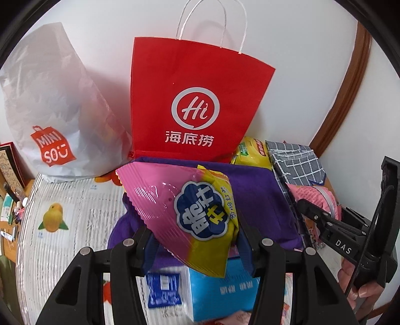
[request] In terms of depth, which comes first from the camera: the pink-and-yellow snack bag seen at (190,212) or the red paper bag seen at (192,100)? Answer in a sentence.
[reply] The pink-and-yellow snack bag seen at (190,212) and the red paper bag seen at (192,100) differ in depth, and the closer of them is the pink-and-yellow snack bag.
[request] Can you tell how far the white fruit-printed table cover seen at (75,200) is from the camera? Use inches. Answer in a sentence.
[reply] Relative to the camera, the white fruit-printed table cover seen at (75,200) sits at a depth of 9.3 inches.
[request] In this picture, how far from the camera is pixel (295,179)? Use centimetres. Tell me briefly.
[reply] Pixel (295,179) sits 38.8 centimetres from the camera.
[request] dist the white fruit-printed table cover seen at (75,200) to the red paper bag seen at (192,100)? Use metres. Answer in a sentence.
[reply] The distance separating the white fruit-printed table cover seen at (75,200) and the red paper bag seen at (192,100) is roughly 0.296 metres.
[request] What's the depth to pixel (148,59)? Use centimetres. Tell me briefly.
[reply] The distance between the lens and pixel (148,59) is 16.6 centimetres.
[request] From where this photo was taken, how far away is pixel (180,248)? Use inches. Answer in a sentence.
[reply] Relative to the camera, pixel (180,248) sits at a depth of 3.4 inches.
